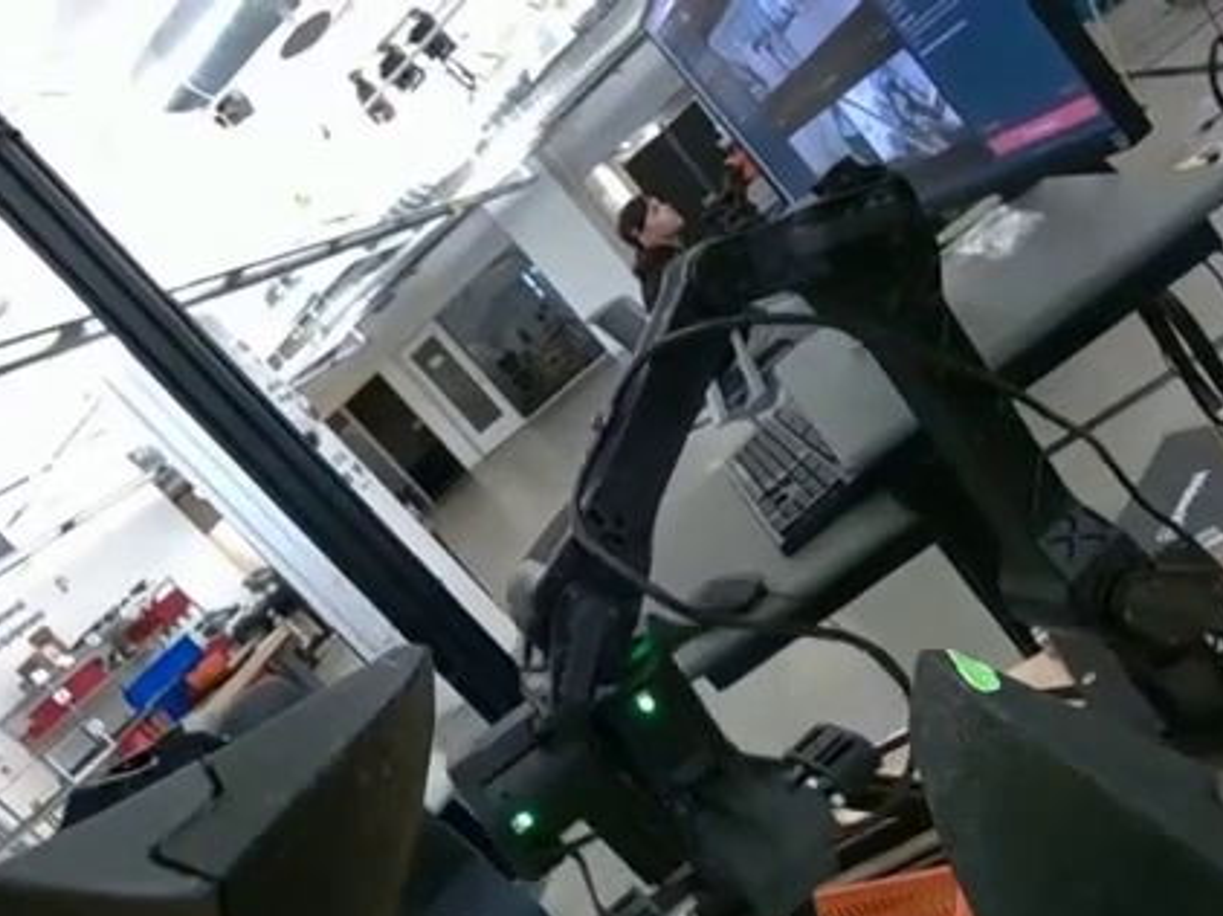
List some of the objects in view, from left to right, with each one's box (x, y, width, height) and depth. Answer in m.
1. computer monitor: [646, 0, 505, 209]; 0.842 m
2. black keyboard: [725, 403, 127, 151]; 1.182 m

